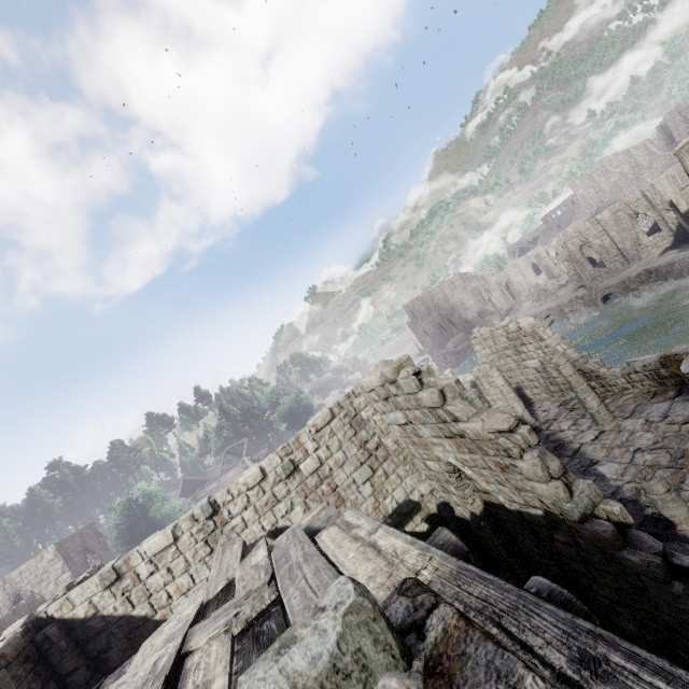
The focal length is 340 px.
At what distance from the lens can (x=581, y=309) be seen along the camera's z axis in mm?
39188

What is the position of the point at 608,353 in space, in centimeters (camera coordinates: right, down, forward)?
(2089, 72, 2723)

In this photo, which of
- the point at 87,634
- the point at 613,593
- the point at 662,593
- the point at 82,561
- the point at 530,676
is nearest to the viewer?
the point at 530,676

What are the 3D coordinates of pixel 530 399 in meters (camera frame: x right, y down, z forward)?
(10.43, 3.11, 19.34)

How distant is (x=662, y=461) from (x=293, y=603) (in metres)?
12.0

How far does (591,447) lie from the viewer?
1284 cm

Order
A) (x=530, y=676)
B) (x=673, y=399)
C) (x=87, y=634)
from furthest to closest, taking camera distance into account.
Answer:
(x=673, y=399), (x=87, y=634), (x=530, y=676)

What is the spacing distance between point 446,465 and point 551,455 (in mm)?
2783

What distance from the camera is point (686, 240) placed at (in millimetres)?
33250

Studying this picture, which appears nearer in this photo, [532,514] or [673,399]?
[532,514]

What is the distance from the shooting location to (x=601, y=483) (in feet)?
35.9

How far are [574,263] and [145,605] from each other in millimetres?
45461

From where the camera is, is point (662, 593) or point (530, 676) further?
point (662, 593)

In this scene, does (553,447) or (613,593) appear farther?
(553,447)

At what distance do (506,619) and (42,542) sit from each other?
92.2 m

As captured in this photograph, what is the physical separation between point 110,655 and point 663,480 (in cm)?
1369

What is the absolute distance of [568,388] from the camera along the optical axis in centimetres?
1686

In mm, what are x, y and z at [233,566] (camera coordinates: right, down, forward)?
(-2312, 4613, 7148)

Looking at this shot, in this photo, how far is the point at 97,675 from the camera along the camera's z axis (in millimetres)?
7762

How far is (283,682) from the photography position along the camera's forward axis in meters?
1.16

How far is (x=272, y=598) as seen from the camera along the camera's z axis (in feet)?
14.8

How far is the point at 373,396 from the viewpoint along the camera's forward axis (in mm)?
10539

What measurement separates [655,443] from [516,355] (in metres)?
7.81
